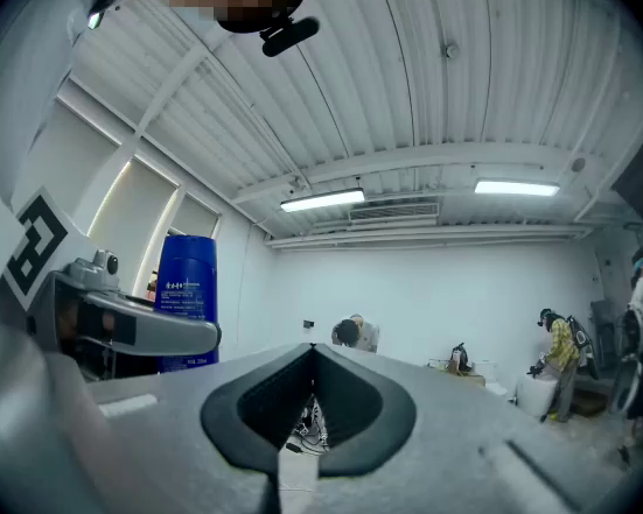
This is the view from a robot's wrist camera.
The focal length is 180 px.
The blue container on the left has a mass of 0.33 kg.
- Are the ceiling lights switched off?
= No, the ceiling lights are on.
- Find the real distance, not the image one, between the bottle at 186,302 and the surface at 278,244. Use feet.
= 11.5
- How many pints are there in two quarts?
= Four pints
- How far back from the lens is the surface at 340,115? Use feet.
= 4.5
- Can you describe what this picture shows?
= A wide-angle view past dark gripper fingers shows a white room with a ribbed ceiling, a blue bottle on the left and people in the background.
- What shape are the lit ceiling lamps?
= Long and rectangular
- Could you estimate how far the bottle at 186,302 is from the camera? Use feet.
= 0.4
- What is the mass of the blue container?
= 0.33 kg
